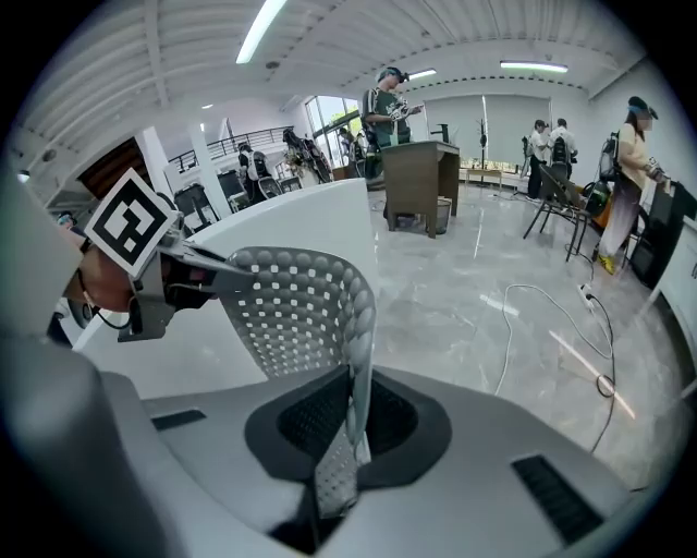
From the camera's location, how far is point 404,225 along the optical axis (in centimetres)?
162.7

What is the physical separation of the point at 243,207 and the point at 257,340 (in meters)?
3.154

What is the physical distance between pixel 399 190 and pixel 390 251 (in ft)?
1.784

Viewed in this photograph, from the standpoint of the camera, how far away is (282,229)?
1.333 ft

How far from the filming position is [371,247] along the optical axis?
709 millimetres

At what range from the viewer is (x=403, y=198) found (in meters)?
1.263

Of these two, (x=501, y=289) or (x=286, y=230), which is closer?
(x=286, y=230)

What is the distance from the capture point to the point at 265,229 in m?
0.374

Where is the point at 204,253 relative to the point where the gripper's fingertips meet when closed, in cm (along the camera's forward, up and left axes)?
(7.1, 9.4, 19.4)

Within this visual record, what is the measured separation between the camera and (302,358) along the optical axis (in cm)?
23.9

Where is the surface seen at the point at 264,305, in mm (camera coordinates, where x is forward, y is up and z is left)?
(201, -30, 116)

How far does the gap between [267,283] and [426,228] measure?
155.8 centimetres

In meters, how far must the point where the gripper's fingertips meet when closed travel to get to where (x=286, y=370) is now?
0.203

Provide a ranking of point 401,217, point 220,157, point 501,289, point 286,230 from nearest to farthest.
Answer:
point 286,230, point 501,289, point 401,217, point 220,157

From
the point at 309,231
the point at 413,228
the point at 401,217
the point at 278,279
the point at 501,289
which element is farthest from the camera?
the point at 401,217

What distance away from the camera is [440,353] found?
1.825 feet

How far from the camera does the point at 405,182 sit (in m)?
1.163

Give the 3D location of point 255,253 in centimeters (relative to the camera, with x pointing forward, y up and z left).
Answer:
(20.3, 4.1, 13.2)

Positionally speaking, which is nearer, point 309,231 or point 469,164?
point 309,231

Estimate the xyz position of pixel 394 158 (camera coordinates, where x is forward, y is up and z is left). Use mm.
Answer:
(1092, 983, -336)

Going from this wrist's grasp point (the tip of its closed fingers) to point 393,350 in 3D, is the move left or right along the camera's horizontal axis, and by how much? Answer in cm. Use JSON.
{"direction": "right", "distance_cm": 17.1}

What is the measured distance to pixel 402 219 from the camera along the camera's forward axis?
1762mm

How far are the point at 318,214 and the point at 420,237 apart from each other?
1.138m

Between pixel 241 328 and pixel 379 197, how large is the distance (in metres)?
3.375

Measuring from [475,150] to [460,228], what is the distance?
3.941 m

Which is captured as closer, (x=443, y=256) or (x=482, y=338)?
(x=482, y=338)

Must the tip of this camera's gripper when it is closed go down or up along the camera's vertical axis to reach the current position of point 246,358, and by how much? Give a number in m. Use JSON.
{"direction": "down", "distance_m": 0.188}
